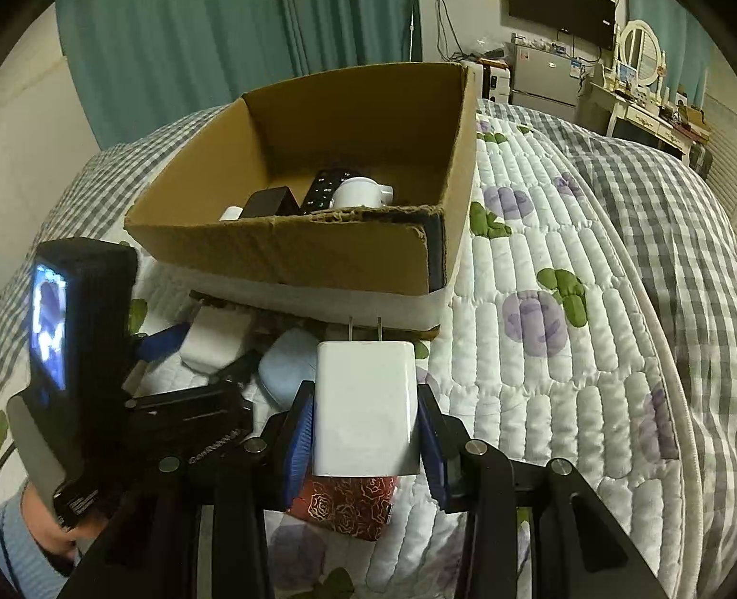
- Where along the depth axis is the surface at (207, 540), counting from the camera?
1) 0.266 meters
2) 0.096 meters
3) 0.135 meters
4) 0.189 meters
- 2
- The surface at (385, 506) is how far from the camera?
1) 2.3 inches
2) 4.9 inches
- 2
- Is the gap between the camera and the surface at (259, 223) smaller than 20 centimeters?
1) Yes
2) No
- 1
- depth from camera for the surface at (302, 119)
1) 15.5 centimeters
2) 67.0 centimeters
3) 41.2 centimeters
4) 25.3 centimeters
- 4
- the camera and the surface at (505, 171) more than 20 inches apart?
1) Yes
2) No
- 2
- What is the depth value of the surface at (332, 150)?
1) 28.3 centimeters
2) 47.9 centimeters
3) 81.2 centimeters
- 1
